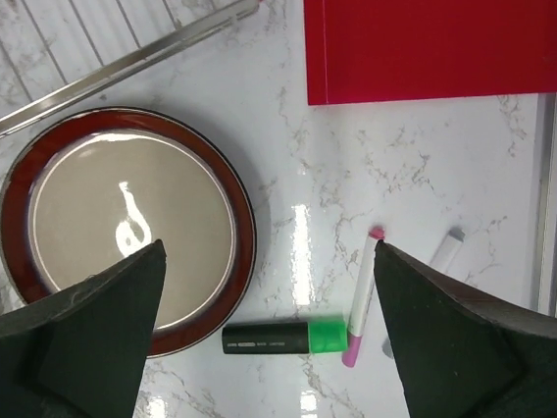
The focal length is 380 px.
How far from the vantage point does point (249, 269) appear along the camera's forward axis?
0.985 ft

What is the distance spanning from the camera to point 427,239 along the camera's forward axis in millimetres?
321

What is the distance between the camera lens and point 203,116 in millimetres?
299

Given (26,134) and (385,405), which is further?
(385,405)

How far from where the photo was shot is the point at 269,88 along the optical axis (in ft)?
0.97

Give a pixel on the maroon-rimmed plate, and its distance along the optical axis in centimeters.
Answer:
[128, 223], 31.5 centimeters

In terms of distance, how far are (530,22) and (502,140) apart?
0.09 meters

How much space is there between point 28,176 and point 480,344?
1.067ft

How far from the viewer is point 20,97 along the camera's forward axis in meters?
0.29

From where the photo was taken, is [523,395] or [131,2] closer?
[523,395]

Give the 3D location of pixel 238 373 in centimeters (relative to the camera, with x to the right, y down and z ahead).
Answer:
(-3.5, 14.6, 34.4)

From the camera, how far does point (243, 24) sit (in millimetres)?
286

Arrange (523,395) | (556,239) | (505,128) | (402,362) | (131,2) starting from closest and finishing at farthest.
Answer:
1. (523,395)
2. (402,362)
3. (131,2)
4. (505,128)
5. (556,239)

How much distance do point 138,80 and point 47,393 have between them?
0.872ft

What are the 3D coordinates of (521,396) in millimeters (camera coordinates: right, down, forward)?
(40, 31, 64)

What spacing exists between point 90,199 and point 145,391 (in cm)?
18.0

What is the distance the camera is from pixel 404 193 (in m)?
0.31

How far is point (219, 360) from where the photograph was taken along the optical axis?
34.1 centimetres
